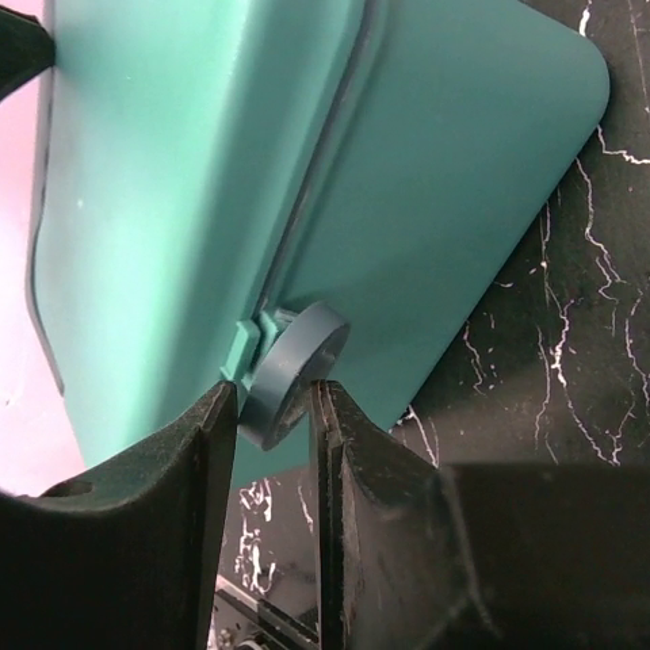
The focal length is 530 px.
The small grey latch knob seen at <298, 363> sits 1.6 cm from the gripper's fingertips.
